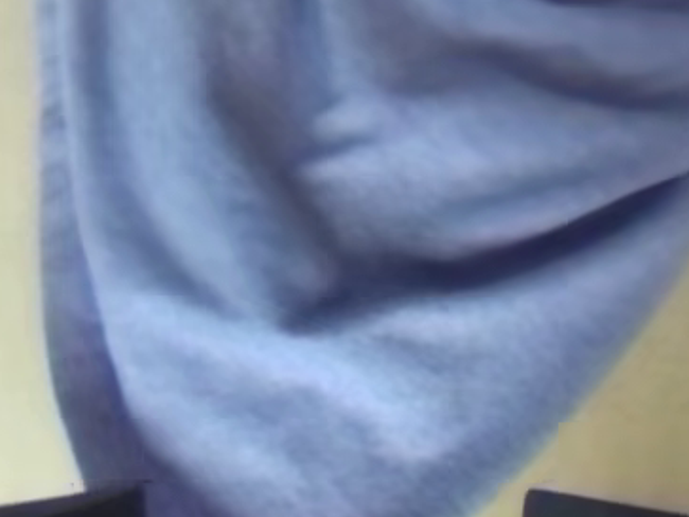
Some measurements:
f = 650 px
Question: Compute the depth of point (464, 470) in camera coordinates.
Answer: 7.2 inches

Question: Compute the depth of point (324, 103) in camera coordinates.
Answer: 7.9 inches

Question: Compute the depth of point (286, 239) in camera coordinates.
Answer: 7.4 inches

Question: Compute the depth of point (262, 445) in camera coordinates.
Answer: 7.0 inches

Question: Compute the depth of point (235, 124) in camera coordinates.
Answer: 7.9 inches

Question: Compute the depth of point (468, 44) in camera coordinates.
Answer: 8.2 inches

